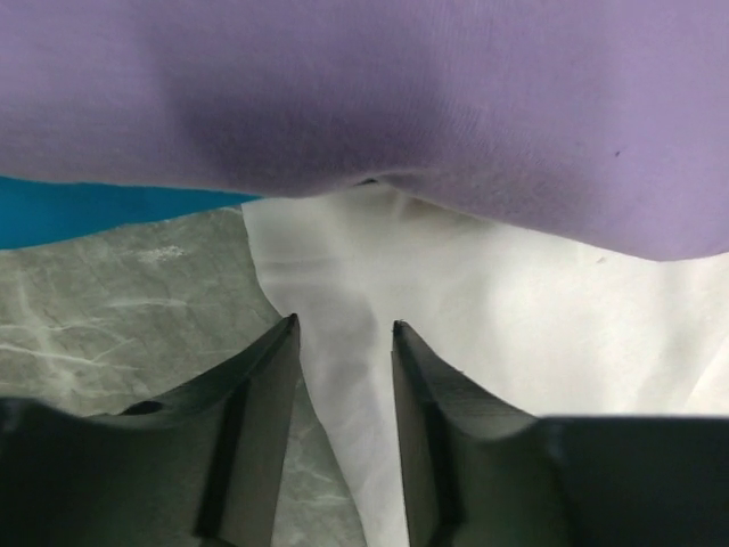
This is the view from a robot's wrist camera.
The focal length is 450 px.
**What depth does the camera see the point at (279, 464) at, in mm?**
116 millimeters.

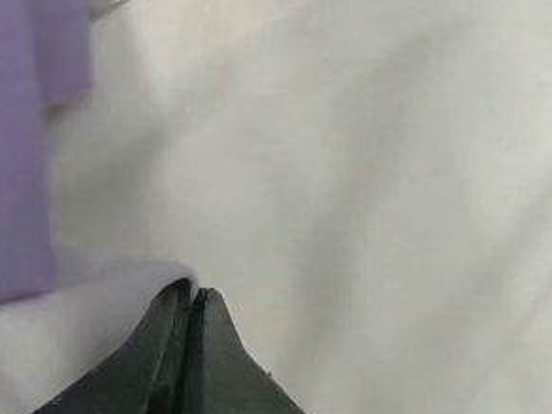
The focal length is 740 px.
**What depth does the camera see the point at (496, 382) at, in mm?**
268 millimeters.

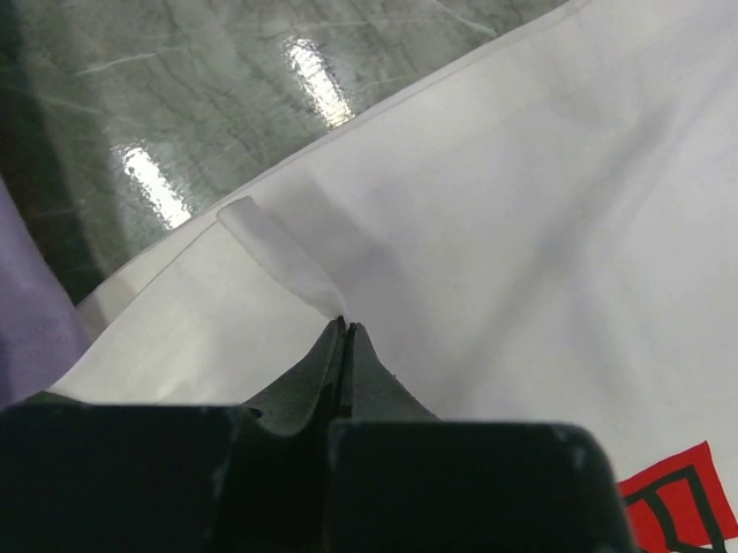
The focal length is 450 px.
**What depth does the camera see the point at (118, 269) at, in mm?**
188 millimeters.

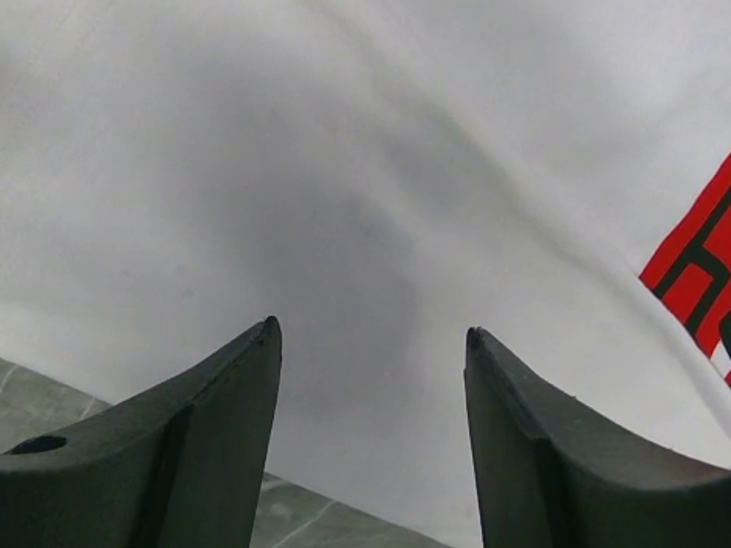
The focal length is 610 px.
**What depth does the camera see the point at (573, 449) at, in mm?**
75 millimeters.

